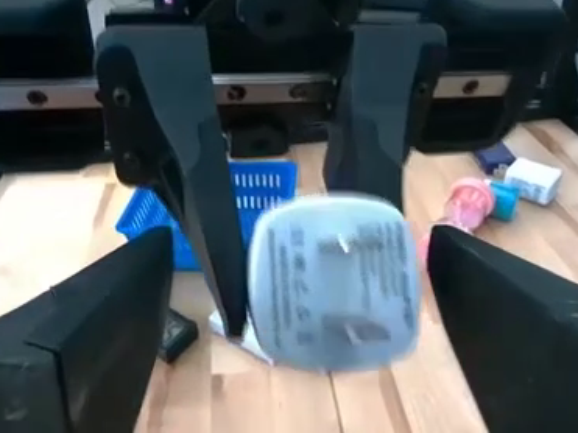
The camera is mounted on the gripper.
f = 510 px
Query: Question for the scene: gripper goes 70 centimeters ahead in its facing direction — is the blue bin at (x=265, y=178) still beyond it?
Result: no
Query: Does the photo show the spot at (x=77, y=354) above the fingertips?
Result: no
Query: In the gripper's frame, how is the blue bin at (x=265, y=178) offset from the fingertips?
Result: left: 0.4 centimeters; down: 14.2 centimeters; forward: 38.4 centimeters
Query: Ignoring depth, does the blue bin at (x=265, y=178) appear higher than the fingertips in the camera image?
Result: yes
